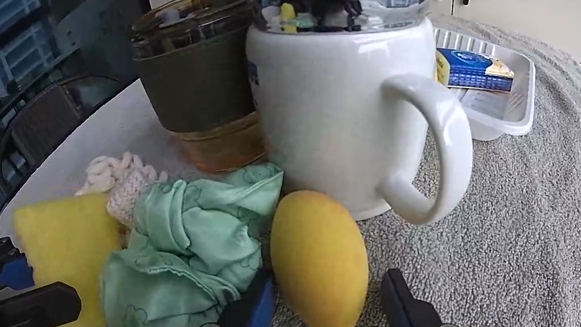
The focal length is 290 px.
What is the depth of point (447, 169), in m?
0.09
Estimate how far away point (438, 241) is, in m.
0.14
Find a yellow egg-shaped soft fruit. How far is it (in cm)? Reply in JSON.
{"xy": [319, 262], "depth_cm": 10.1}
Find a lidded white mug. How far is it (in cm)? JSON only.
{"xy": [341, 109], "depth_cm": 10.2}
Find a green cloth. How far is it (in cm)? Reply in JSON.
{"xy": [183, 242], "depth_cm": 9.8}
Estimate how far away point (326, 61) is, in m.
0.09
